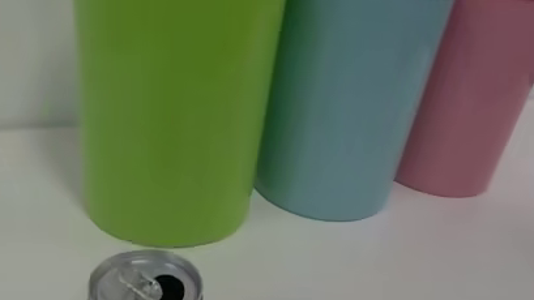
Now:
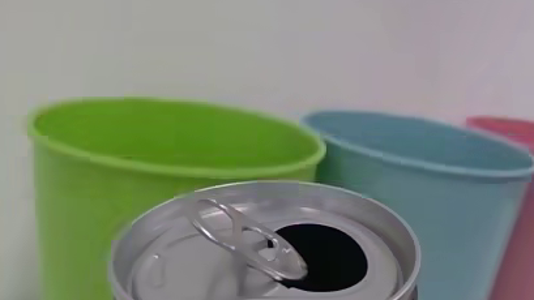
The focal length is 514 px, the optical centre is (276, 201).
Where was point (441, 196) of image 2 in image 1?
[383, 3]
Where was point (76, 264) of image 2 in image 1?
[112, 39]
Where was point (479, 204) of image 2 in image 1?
[412, 11]
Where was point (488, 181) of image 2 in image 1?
out of view
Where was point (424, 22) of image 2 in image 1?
out of view
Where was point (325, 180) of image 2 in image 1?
out of view
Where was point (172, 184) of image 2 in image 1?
out of view
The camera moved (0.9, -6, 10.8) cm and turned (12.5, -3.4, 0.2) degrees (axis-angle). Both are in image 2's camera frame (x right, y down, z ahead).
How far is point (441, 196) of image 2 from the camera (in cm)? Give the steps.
Same point in image 1: (383, 3)
Lens distortion: small
Without the rotation = (383, 3) rotated by (-12.5, 3.4, -0.2) degrees = (408, 121)
Shift in y = 121 − 196 = -75 px
Pixels from centre = 121 − 201 = -80 px
Depth = (focal length × move down − pixels from centre × move ahead) ÷ shift = (514 × (-6) − (-80) × 10.8) ÷ (-75) = (-3084 − (-864)) ÷ (-75) = -2220 ÷ (-75) = 29.6 cm
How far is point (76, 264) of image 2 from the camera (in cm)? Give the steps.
Same point in image 1: (112, 39)
Lens distortion: small
Without the rotation = (112, 39) rotated by (-12.5, 3.4, -0.2) degrees = (151, 158)
Shift in y = 158 − 264 = -106 px
Pixels from centre = 158 − 201 = -43 px
Depth = (focal length × move down − pixels from centre × move ahead) ÷ shift = (514 × (-6) − (-43) × 10.8) ÷ (-106) = (-3084 − (-464.4)) ÷ (-106) = -2619.6 ÷ (-106) = 24.7 cm
